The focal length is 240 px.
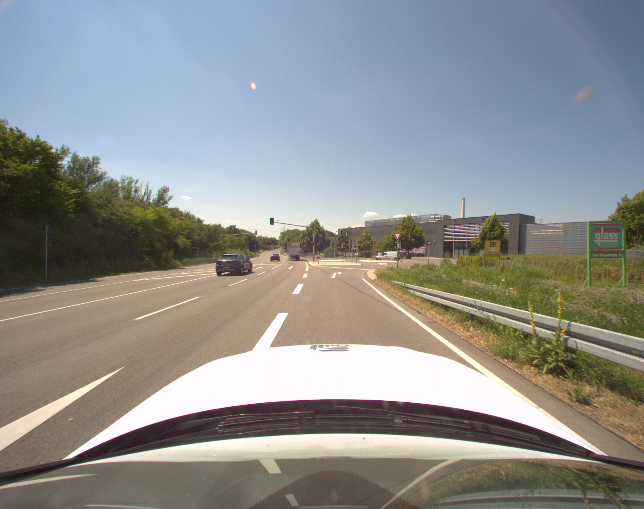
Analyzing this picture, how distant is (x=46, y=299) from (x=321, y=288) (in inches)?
393

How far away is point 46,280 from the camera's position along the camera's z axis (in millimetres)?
14919

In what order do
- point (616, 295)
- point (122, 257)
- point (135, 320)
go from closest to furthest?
point (135, 320) → point (616, 295) → point (122, 257)

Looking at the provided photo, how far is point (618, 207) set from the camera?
34.9m

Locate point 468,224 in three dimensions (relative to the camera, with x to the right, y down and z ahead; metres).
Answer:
(40.36, -8.03, 68.53)

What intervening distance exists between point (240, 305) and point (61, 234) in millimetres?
20269

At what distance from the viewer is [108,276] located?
1828 cm

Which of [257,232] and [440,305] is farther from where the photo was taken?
[257,232]

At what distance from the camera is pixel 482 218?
64.2 meters

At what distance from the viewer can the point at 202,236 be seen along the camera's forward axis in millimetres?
45864

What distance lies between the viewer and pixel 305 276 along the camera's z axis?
15853 millimetres

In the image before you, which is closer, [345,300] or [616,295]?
[345,300]

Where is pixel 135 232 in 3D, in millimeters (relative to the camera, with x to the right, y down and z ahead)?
(-22701, -2441, 28562)

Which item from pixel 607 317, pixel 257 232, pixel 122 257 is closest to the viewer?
pixel 607 317

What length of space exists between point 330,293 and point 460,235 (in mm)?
71994

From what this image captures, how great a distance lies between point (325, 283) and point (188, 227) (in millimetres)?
38705

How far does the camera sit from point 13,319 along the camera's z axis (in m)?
5.85

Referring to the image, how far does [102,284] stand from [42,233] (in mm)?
8266

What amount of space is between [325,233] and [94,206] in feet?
178

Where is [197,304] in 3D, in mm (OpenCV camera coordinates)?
(-3928, 1551, 7313)

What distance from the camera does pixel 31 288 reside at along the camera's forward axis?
474 inches

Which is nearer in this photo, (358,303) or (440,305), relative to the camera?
(440,305)

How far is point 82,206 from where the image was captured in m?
19.5
